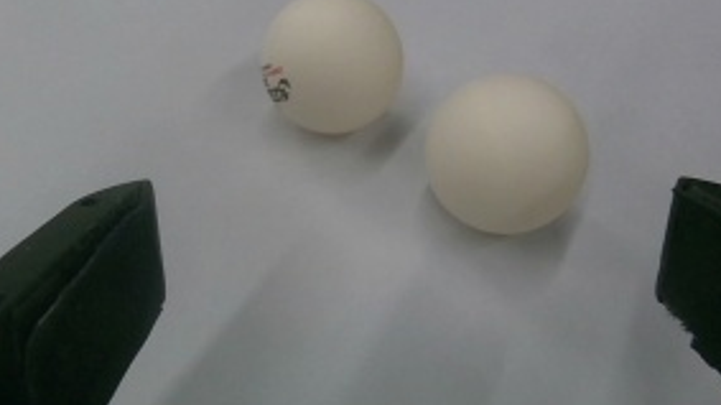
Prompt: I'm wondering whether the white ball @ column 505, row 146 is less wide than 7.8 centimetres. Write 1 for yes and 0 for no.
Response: 1

